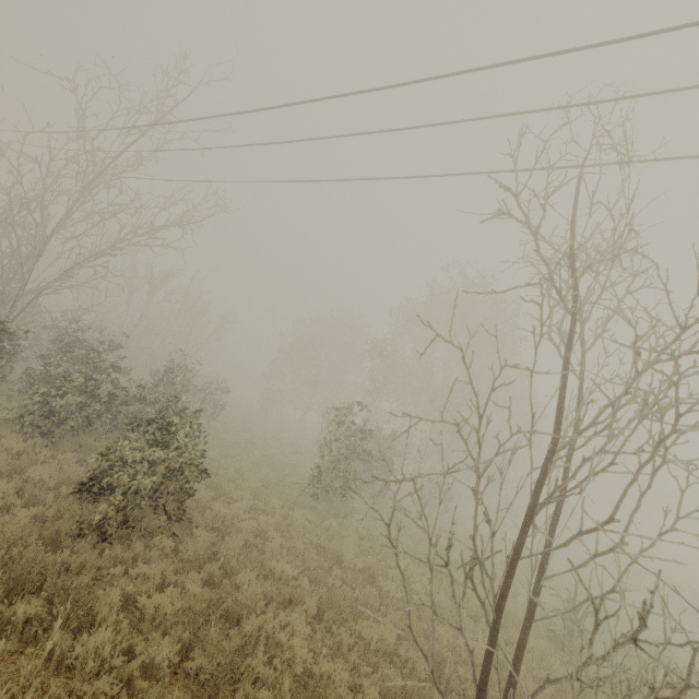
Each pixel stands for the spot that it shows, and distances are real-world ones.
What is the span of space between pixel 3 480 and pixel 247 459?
1077 centimetres

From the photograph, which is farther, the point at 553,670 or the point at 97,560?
the point at 553,670

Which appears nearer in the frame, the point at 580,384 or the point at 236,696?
the point at 236,696

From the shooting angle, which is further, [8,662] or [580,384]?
[580,384]

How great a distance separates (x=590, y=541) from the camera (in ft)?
87.1

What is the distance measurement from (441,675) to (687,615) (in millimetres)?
19434

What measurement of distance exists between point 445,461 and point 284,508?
51.2 feet

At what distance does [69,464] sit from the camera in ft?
29.1

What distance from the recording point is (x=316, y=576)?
7.85 meters

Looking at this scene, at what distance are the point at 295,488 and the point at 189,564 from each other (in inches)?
292

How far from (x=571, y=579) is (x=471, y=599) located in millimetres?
9323

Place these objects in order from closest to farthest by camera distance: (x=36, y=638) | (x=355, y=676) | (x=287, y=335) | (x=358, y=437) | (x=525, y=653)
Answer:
(x=36, y=638) < (x=355, y=676) < (x=525, y=653) < (x=358, y=437) < (x=287, y=335)

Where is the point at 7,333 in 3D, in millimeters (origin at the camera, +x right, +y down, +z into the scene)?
(-9475, -438, 9672)

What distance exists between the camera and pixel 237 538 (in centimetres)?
803

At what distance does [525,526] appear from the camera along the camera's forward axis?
4.62 meters

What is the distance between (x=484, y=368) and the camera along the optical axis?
2942 centimetres

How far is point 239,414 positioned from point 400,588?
23.2 metres

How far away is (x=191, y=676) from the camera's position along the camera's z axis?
14.8ft

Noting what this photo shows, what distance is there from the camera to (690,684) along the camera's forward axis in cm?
290

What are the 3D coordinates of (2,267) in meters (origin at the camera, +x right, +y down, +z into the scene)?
(-13.62, -3.24, 13.73)

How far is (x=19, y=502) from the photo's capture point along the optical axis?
6.62 metres

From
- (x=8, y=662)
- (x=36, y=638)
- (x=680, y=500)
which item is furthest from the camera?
(x=680, y=500)
